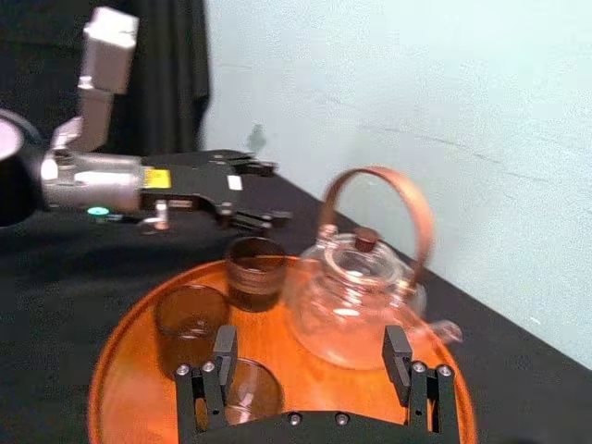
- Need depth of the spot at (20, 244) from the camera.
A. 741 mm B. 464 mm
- B.
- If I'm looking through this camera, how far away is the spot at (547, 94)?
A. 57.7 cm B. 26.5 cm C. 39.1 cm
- C.
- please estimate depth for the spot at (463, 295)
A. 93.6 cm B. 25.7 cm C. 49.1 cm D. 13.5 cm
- C.
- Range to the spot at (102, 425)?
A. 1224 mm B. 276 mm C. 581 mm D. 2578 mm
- B.
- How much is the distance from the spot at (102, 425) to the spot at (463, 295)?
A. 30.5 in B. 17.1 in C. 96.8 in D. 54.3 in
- B.
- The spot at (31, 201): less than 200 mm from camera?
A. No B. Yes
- A.
